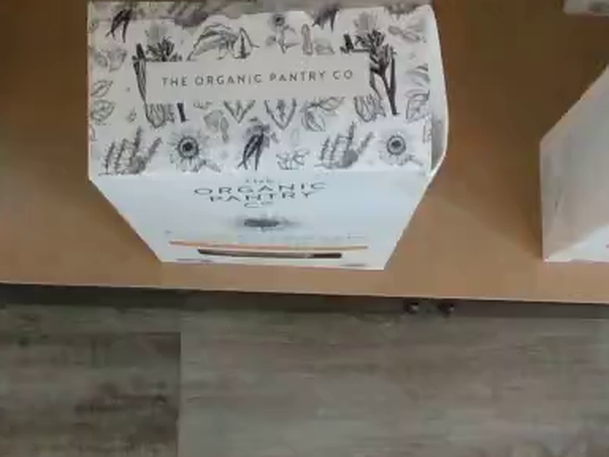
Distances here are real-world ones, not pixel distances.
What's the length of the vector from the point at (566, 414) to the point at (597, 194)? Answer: 19.1 cm
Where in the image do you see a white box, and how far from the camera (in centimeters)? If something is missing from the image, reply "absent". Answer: (268, 135), 32.9 cm
